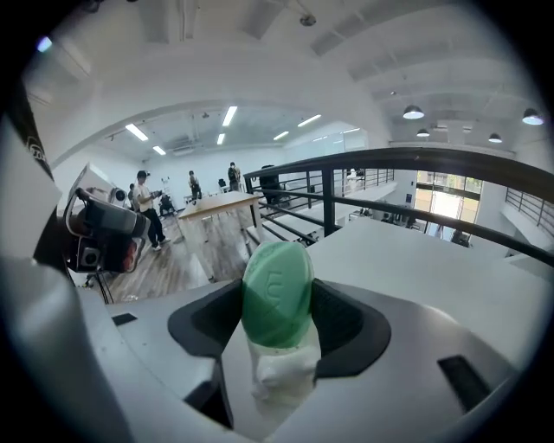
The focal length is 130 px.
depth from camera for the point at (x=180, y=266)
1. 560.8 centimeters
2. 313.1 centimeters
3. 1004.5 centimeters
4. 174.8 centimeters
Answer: 4
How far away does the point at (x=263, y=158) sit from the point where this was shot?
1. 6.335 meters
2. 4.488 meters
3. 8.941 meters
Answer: 1
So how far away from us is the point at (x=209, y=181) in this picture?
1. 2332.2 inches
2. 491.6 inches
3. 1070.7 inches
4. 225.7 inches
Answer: 4
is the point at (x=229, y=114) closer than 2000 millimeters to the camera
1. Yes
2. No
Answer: 2
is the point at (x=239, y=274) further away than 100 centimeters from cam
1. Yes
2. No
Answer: 1
